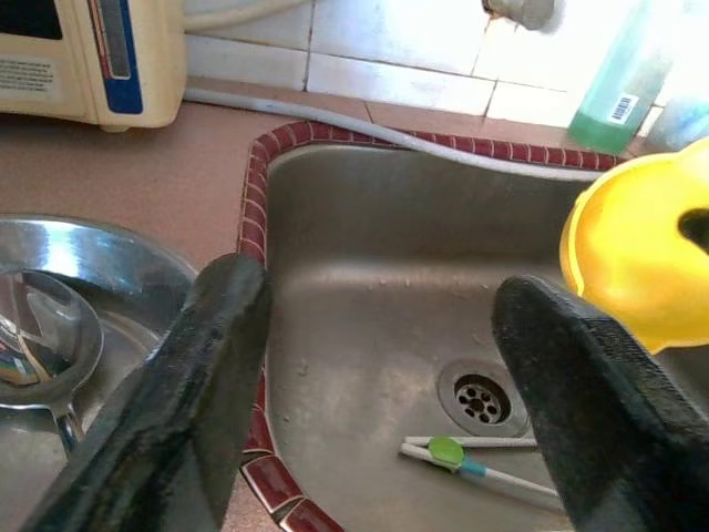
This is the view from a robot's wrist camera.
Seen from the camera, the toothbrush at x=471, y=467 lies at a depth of 34.3 cm.
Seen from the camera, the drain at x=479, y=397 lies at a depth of 40.4 cm.
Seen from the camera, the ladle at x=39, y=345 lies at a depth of 17.1 cm.
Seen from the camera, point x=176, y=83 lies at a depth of 29.1 cm.
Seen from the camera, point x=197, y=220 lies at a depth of 24.4 cm.
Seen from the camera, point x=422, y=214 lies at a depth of 43.1 cm.
